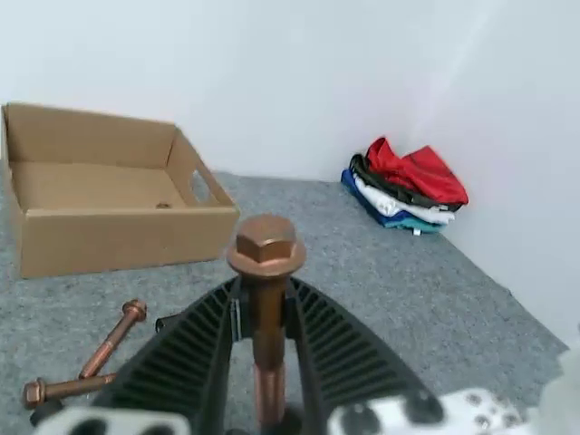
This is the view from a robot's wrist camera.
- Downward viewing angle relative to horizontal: 29°
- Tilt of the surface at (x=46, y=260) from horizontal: 90°
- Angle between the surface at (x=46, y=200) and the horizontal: 2°
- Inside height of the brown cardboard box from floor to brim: 6 centimeters
